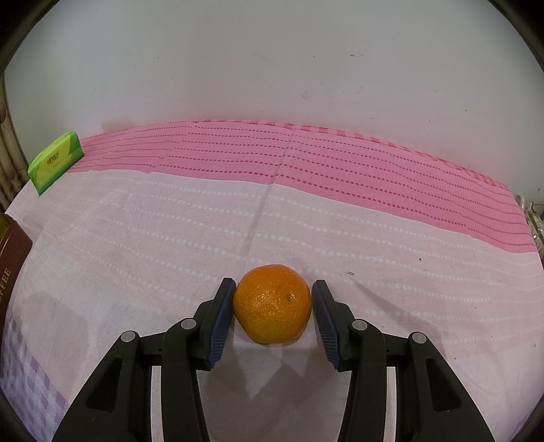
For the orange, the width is four centimetres.
